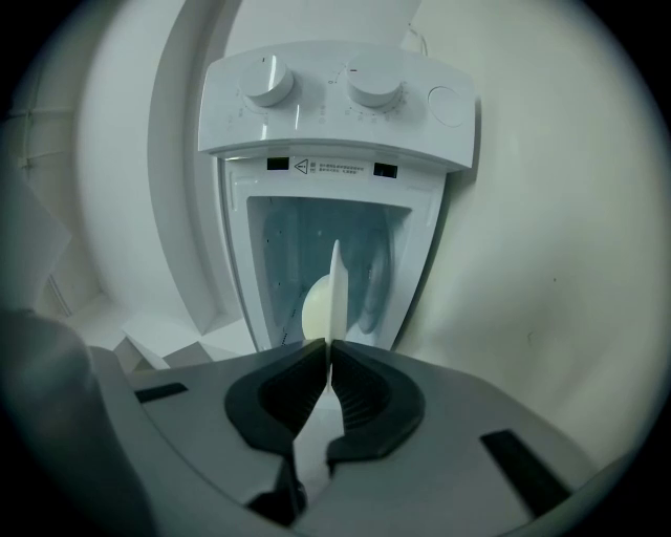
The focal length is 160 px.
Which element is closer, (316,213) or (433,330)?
(433,330)

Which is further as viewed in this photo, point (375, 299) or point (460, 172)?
point (375, 299)

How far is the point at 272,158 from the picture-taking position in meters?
0.131

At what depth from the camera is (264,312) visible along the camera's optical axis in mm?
221

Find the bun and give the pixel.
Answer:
(312, 310)

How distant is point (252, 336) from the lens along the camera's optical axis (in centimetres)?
24.0

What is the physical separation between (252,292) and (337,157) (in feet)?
0.627

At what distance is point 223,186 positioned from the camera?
0.462ft

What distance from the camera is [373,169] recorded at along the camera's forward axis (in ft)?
0.436

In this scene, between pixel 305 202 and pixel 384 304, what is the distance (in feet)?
1.004

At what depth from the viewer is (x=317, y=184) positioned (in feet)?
0.464

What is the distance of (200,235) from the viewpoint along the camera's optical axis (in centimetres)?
52.5

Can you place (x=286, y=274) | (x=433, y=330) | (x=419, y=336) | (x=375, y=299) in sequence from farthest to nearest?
(x=286, y=274) → (x=375, y=299) → (x=419, y=336) → (x=433, y=330)

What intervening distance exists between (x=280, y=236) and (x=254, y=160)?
0.663ft

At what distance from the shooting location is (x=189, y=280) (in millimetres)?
520

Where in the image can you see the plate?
[336,288]

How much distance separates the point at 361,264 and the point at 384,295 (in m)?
0.234

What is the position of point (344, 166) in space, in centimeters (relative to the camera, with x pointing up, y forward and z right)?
(9.3, 13.3, 0.8)

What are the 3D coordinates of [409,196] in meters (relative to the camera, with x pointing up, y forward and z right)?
(0.069, 0.143, 0.074)
